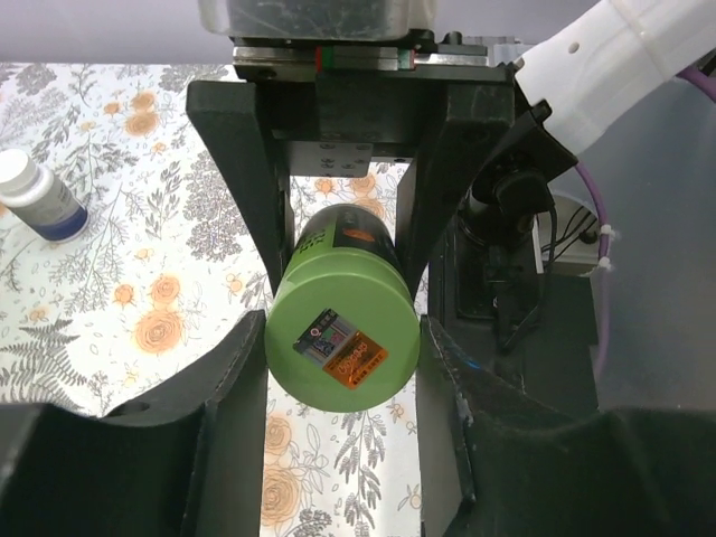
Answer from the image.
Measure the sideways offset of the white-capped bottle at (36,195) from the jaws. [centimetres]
left 28.0 centimetres
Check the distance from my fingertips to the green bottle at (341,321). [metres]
0.017 metres
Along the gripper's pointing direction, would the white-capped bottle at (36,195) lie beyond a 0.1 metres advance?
yes
